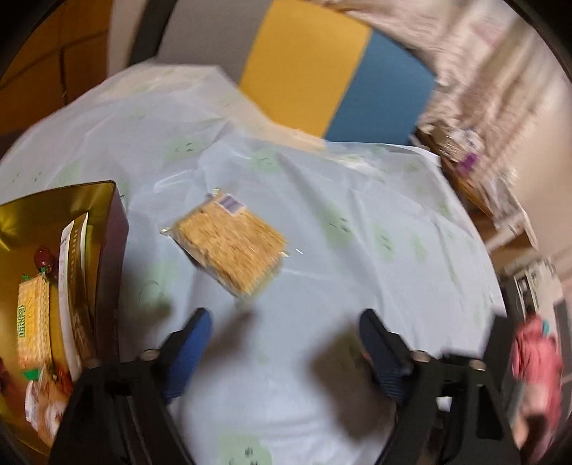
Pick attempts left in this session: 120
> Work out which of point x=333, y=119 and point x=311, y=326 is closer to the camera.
Point x=311, y=326
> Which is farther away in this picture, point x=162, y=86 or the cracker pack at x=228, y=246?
Point x=162, y=86
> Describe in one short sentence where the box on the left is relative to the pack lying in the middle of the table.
The box is to the left of the pack.
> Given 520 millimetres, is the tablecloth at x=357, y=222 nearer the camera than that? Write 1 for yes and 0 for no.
1
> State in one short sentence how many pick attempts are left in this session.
There are 120 pick attempts left.
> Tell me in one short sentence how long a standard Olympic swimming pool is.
A standard Olympic swimming pool is 50 metres long.
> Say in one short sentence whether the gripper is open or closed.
The gripper is open.
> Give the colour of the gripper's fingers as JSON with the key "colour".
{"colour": "black"}
